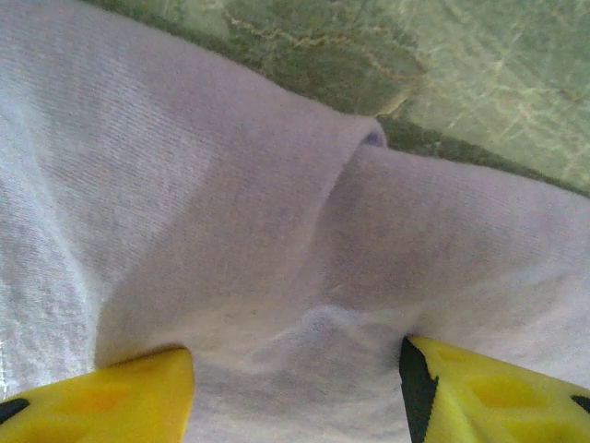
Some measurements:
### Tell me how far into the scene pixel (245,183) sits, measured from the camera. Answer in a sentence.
Its depth is about 7.4 centimeters.

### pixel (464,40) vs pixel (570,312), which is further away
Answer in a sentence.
Pixel (570,312) is farther.

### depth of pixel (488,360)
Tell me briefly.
Estimated at 7.6 centimeters.

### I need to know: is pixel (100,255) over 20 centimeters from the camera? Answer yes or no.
no

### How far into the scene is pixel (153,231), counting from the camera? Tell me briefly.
About 7.7 centimeters from the camera.

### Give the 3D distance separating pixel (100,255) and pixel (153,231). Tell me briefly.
About 1.4 centimeters.

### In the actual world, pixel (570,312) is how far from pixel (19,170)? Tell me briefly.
13.8 centimeters

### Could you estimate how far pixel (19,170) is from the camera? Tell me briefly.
Around 7.5 centimeters.

